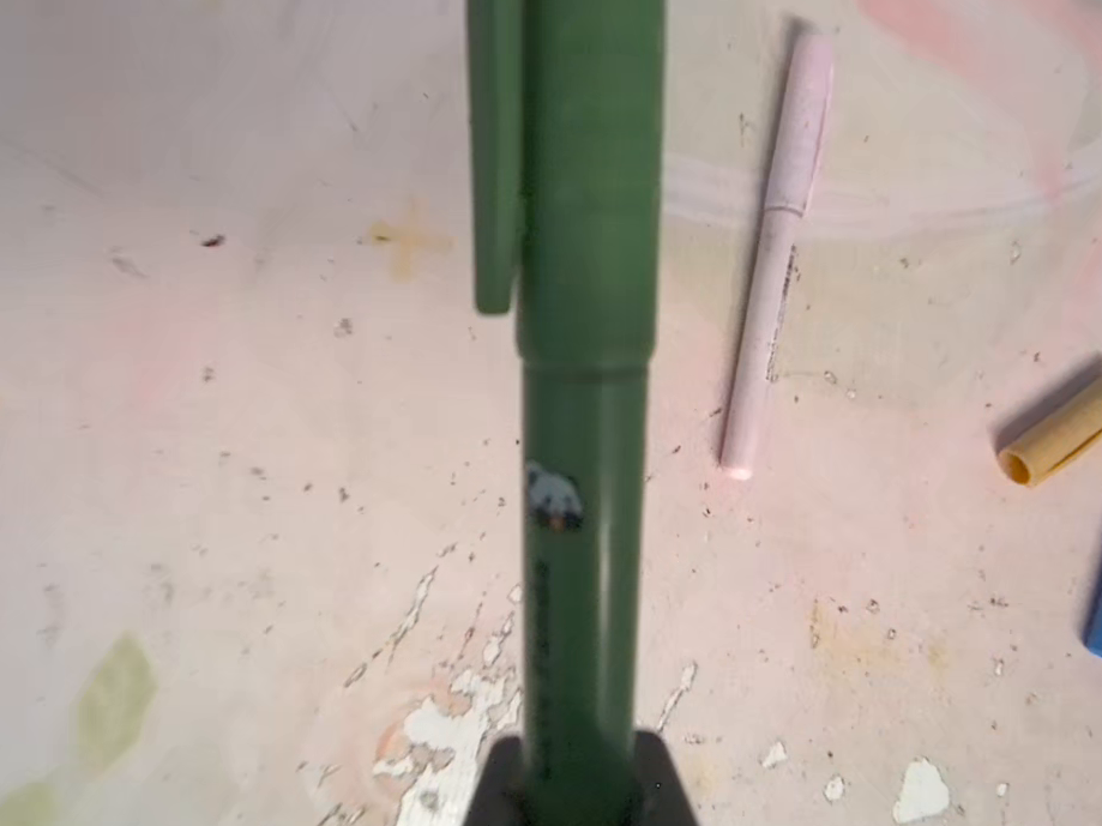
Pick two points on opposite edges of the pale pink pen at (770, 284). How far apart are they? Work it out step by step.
True size ≈ 14.1 cm
Edge pixels: (733, 478), (819, 33)
Size in the image = sqrt((819 - 733)^2 + (478 - 33)^2) = 453 px
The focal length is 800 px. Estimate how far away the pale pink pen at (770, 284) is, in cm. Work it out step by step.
Distance from the camera = focal length * true size / size in the image = 800 * 14.1 / 453 = 24.9 cm
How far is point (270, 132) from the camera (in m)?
0.23
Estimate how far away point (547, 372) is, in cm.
7.0
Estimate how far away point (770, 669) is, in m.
0.25
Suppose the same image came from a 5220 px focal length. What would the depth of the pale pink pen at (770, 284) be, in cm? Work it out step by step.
Distance from the camera = focal length * true size / size in the image = 5220 * 14.1 / 453 = 162.5 cm
